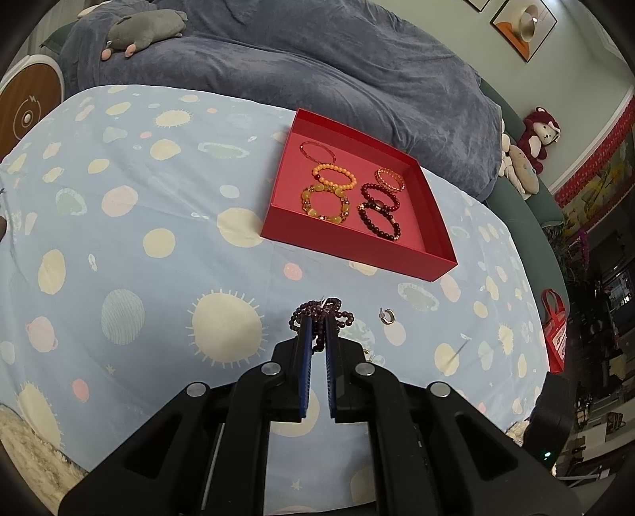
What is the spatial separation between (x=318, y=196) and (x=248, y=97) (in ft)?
2.126

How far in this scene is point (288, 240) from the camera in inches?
9.84

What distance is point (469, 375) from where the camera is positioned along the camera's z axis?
255 mm

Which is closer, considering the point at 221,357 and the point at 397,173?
the point at 221,357

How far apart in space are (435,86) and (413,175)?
3.572ft

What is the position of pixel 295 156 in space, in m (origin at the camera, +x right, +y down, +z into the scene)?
(-0.033, -0.151, 0.342)

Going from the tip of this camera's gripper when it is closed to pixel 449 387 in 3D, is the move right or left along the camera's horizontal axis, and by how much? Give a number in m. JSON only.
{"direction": "right", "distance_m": 0.044}

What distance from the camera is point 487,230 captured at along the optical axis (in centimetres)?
51.1

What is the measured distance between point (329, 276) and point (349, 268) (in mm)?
30

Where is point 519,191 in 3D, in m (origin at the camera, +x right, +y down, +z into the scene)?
(1.483, -0.490, 1.295)

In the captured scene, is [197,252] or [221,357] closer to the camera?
[221,357]

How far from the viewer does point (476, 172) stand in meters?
0.998

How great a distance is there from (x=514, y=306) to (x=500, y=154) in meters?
1.198

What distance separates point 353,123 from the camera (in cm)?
80.6

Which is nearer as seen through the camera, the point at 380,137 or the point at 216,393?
the point at 216,393

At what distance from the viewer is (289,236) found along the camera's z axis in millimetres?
243

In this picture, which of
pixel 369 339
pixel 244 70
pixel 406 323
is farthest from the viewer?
pixel 244 70

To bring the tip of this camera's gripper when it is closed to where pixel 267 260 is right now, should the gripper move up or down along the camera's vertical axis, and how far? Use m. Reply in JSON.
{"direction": "up", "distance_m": 0.032}

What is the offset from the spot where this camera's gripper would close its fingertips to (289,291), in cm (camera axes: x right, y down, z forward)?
(-2.7, -0.3, 9.8)

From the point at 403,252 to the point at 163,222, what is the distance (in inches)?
10.08

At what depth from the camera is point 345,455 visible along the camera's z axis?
6.31 inches

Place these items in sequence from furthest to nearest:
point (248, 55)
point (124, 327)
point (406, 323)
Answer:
point (248, 55) > point (406, 323) > point (124, 327)

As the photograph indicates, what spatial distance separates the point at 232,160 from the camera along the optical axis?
290mm

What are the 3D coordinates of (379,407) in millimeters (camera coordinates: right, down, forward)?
(18, 44, 61)

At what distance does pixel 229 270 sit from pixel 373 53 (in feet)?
4.212

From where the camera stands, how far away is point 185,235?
0.699ft

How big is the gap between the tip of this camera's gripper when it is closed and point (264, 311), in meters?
0.092
